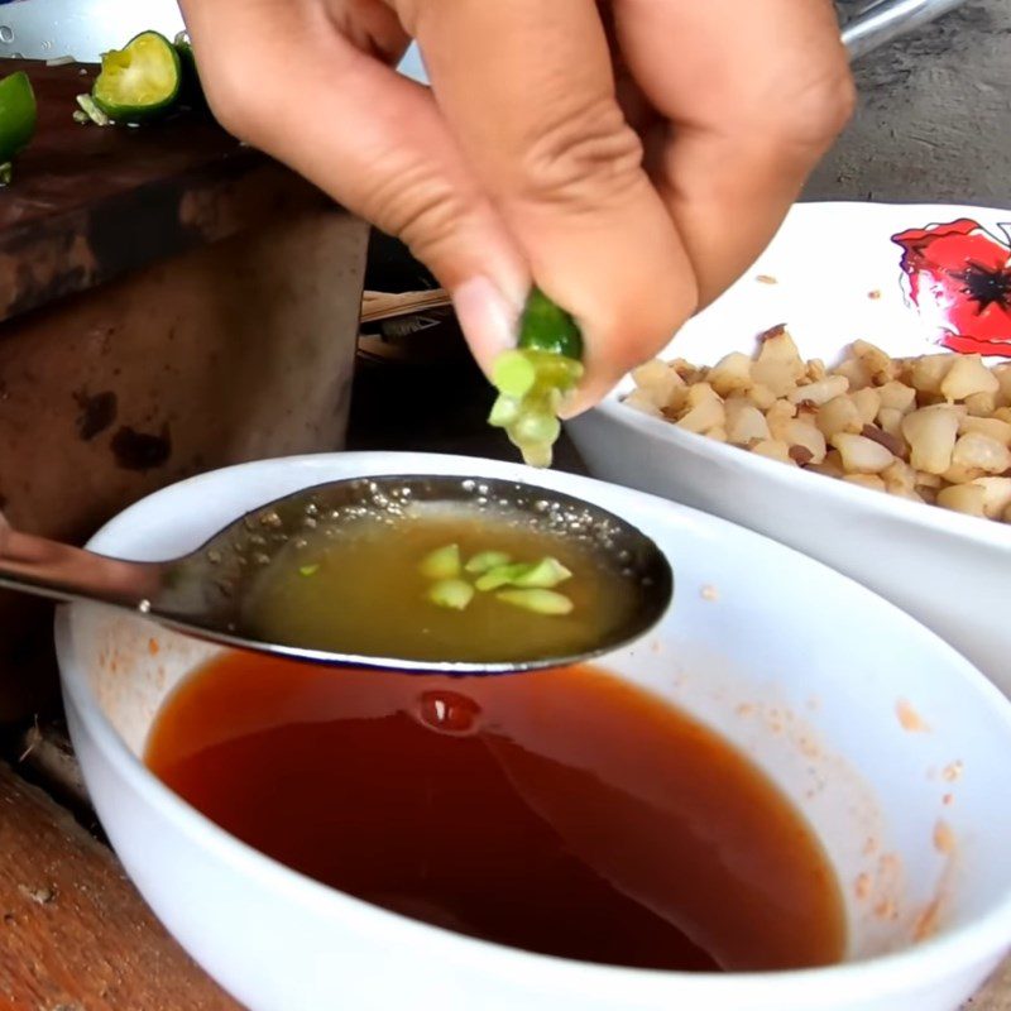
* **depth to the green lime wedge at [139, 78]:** 46.7 centimetres
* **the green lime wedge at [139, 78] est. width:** 2.4 centimetres
